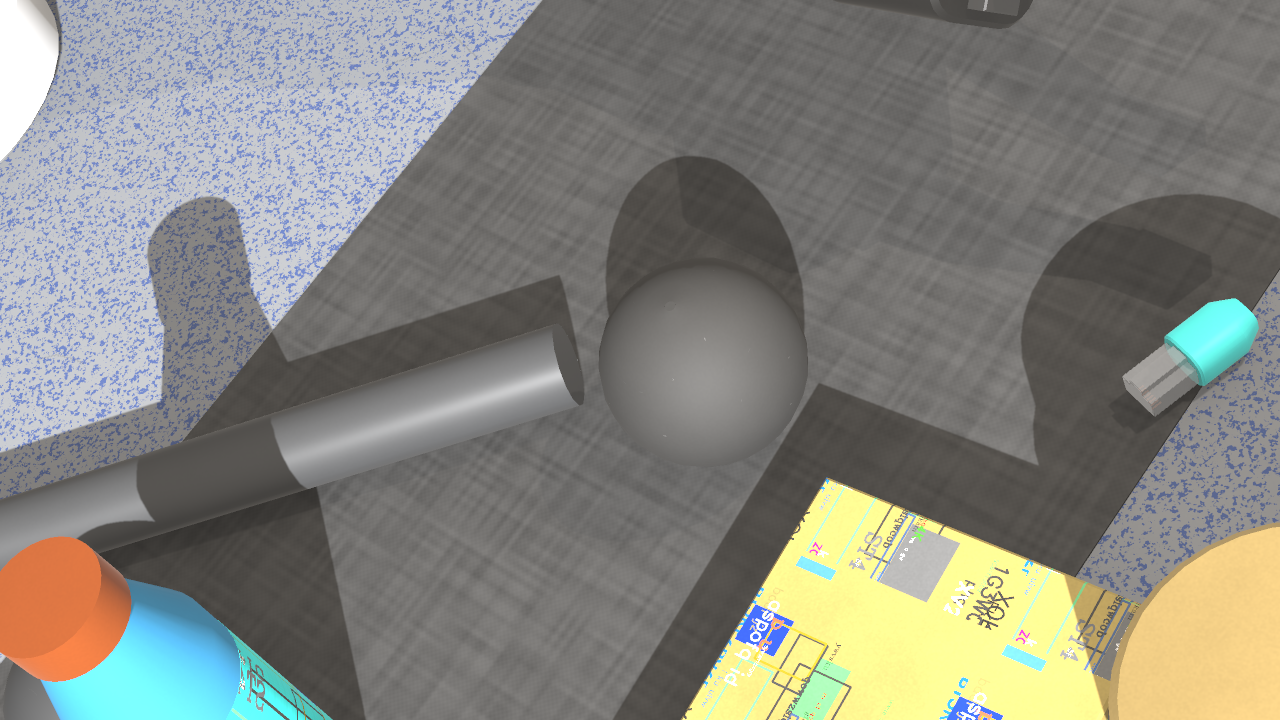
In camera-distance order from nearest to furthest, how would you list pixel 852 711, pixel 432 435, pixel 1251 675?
pixel 1251 675 < pixel 852 711 < pixel 432 435

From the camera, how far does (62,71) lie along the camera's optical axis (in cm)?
78.5

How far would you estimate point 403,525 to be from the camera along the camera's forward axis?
62.5cm

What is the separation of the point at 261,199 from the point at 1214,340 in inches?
12.66

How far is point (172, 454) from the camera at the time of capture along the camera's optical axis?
635mm

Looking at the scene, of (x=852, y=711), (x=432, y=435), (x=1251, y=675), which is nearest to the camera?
(x=1251, y=675)

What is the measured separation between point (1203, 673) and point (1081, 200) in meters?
0.225

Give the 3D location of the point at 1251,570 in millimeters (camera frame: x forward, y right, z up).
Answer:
(415, 118, -40)

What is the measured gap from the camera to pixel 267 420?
63.1cm

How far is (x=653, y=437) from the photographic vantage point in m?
0.570

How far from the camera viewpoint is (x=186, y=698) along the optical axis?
1.645 ft

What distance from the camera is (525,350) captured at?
0.611 meters

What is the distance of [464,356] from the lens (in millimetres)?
619

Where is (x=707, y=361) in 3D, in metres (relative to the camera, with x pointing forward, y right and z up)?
(0.556, 0.017, 0.000)

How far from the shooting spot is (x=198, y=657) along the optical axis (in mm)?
504

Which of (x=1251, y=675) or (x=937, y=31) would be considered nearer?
(x=1251, y=675)

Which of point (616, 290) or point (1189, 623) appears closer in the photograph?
point (1189, 623)

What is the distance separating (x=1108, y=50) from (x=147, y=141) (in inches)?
13.02

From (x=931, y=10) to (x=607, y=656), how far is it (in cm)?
19.0

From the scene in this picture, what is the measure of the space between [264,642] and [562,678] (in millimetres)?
96

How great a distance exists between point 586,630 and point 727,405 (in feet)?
0.253

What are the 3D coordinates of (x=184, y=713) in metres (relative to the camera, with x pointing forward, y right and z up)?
(0.502, -0.106, -0.082)
